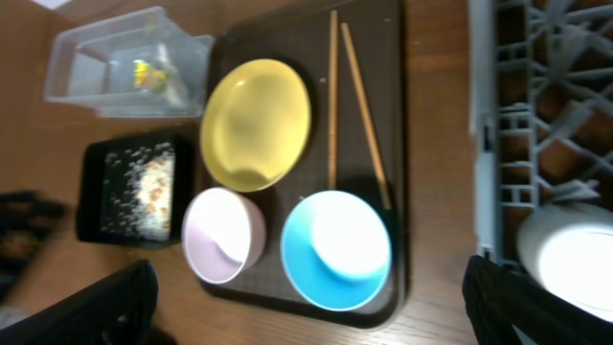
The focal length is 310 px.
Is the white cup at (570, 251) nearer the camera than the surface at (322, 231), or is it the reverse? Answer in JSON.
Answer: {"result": "white cup at (570, 251)"}
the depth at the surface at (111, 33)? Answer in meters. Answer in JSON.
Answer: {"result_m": 0.540}
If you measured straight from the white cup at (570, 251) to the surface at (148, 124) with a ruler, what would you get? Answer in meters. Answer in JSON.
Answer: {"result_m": 0.605}
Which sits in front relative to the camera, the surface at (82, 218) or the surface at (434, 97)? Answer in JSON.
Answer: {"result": "surface at (434, 97)"}
